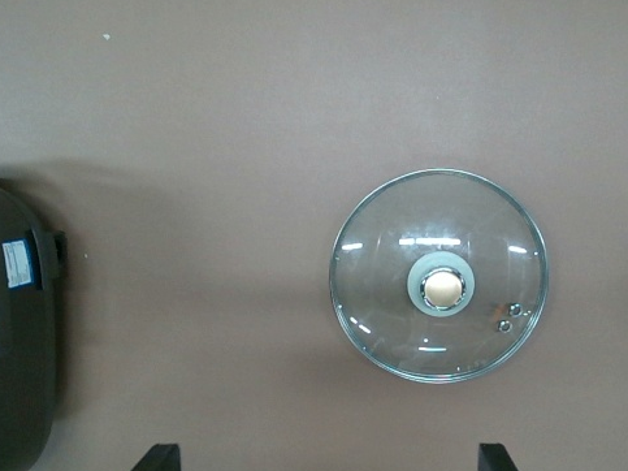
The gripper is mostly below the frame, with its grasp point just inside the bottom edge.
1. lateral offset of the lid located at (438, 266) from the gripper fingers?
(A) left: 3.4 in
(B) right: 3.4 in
(B) right: 3.4 in
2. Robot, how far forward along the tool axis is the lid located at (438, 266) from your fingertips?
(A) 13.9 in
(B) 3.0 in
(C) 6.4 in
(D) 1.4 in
(A) 13.9 in
